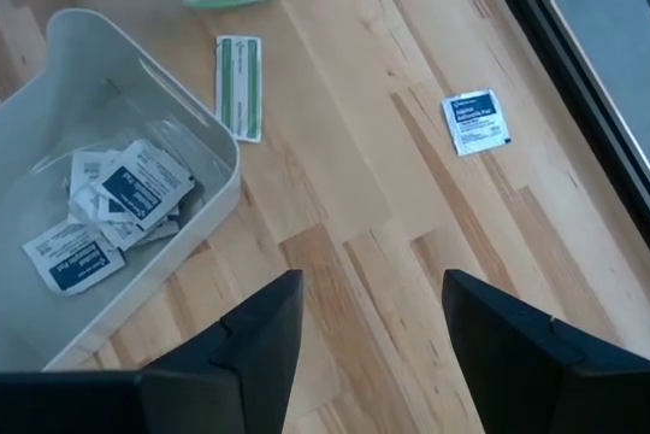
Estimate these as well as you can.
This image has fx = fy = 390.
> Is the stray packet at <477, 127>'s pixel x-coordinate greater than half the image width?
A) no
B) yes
B)
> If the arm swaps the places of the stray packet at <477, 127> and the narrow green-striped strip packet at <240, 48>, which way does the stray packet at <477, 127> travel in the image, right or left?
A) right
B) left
B)
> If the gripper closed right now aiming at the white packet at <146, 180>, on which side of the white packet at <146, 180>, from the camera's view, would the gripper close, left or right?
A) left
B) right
B)
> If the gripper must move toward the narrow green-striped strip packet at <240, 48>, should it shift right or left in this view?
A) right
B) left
B)
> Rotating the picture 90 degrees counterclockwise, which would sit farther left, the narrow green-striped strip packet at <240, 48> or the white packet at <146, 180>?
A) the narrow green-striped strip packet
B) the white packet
A)
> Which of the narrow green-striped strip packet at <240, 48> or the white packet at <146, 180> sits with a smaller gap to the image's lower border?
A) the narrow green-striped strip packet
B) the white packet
B)
